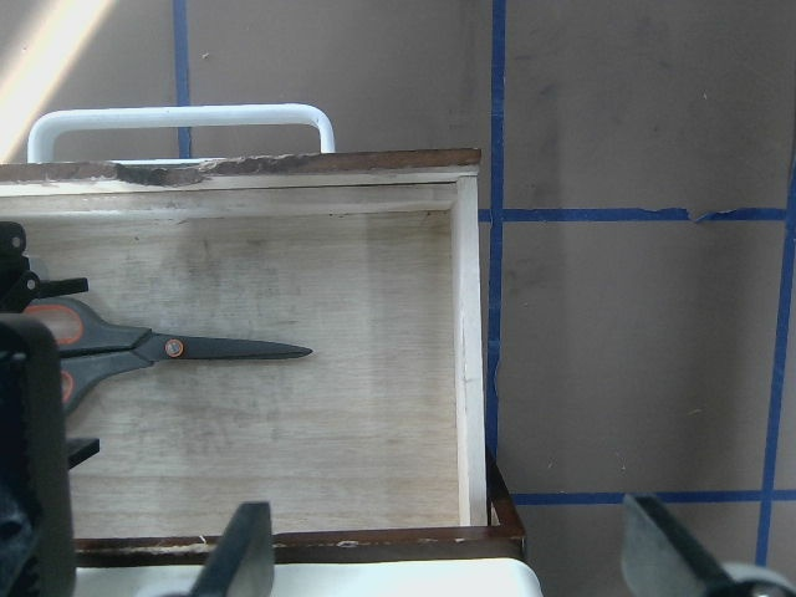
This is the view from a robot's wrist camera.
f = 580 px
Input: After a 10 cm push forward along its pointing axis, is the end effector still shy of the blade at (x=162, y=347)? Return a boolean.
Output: true
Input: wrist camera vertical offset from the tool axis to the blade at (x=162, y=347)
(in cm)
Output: 1.2 cm up
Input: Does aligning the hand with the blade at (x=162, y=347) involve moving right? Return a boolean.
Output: false
